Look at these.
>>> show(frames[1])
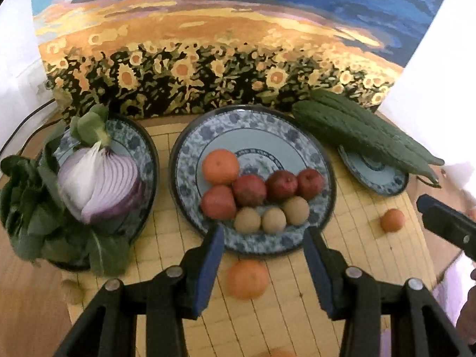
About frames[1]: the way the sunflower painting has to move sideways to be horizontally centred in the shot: right.
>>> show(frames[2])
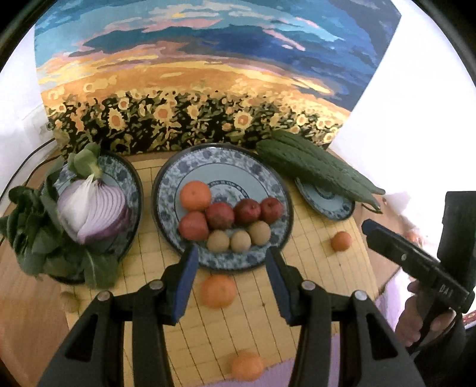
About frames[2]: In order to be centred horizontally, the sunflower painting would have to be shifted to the right.
